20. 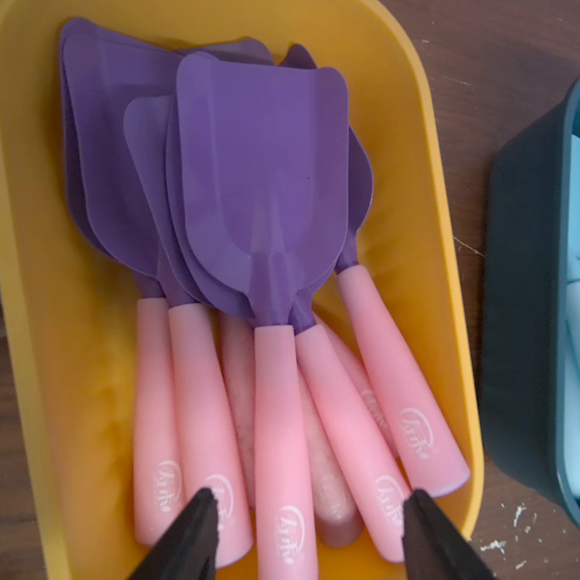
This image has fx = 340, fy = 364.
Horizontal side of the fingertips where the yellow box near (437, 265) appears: right
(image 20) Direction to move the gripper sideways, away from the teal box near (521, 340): left.
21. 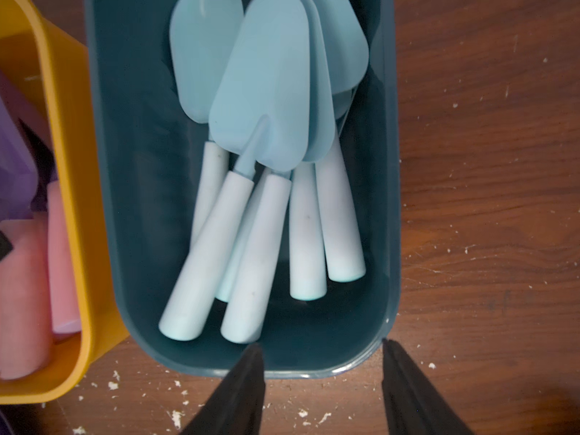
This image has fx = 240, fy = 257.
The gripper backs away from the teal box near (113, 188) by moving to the right.
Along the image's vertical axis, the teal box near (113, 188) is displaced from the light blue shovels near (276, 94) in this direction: down.
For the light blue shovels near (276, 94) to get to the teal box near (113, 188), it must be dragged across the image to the left.
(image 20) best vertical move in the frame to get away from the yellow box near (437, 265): down
